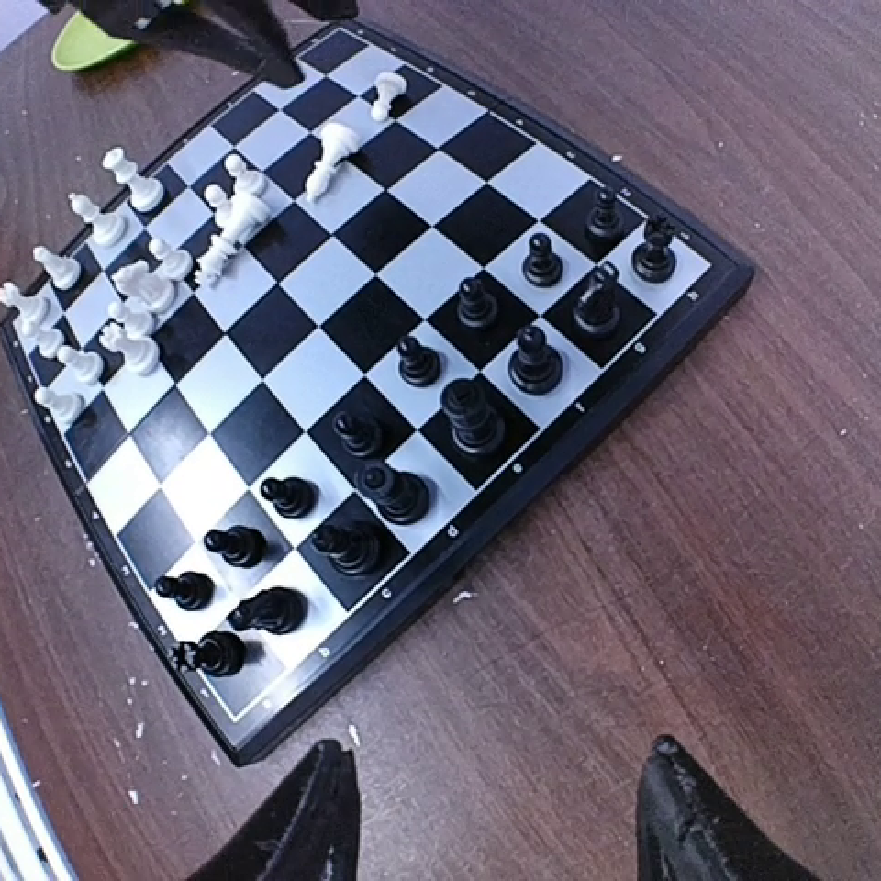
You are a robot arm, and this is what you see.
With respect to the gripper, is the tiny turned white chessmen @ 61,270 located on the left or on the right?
left
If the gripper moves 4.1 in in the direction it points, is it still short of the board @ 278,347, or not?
Yes.
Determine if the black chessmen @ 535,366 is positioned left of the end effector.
No.
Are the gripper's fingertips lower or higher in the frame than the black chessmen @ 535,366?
Lower.
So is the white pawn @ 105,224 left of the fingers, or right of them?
left
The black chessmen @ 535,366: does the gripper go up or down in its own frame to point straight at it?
up
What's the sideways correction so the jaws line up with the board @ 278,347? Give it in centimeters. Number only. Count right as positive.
-8.7
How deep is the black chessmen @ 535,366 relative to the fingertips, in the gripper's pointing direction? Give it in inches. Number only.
5.5
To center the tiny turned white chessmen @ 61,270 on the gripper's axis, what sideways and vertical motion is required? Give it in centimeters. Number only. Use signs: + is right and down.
-22.5, -5.9
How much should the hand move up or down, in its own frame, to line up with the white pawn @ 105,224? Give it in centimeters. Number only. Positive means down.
-7.9
